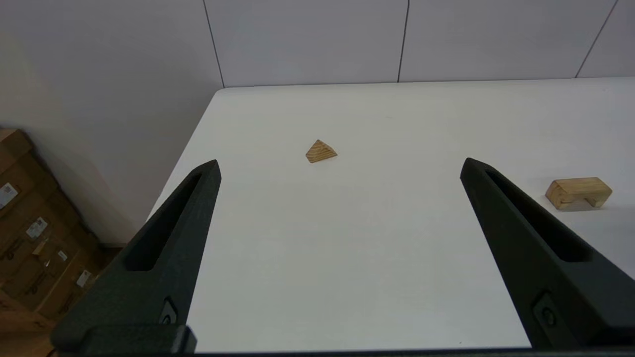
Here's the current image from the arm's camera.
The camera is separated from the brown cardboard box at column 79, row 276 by one hundred ten centimetres.
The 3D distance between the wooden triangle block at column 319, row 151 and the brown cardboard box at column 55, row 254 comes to one hundred centimetres.
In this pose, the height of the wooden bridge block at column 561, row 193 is four centimetres.
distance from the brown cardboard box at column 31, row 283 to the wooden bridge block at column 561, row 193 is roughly one hundred twenty-nine centimetres
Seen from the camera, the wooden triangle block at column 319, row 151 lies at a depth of fifty-three centimetres.
